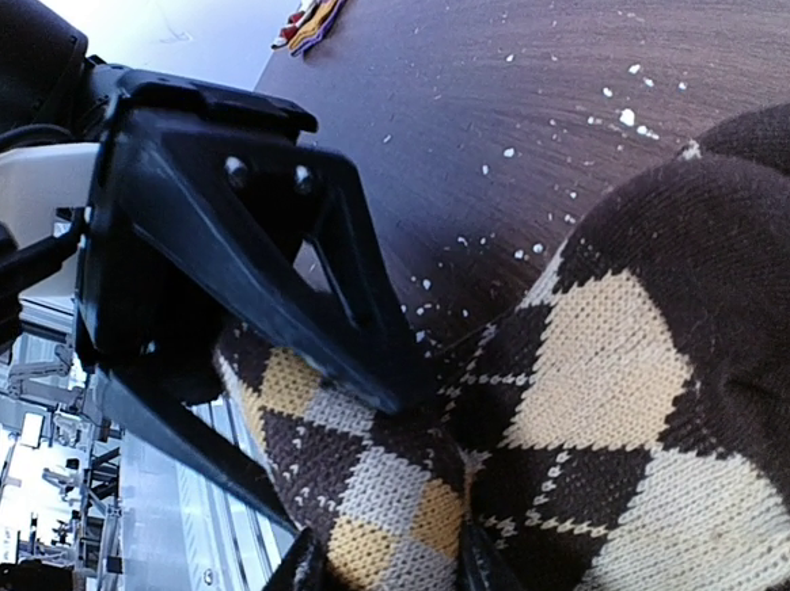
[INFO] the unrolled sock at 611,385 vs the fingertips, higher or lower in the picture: higher
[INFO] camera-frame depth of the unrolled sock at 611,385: 3.1 inches
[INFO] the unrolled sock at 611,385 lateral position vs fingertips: right 1.6 inches
